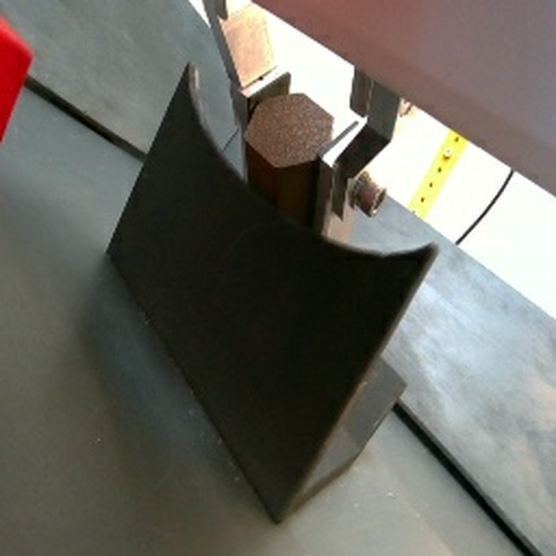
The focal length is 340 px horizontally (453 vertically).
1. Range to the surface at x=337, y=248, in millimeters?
~102 millimeters
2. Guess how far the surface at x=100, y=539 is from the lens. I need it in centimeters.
~6.5 centimeters
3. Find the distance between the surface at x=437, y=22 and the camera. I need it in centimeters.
~6.2 centimeters
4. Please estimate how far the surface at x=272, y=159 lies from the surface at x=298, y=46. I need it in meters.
~0.659 meters
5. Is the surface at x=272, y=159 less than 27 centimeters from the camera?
yes
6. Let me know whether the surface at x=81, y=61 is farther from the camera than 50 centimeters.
no
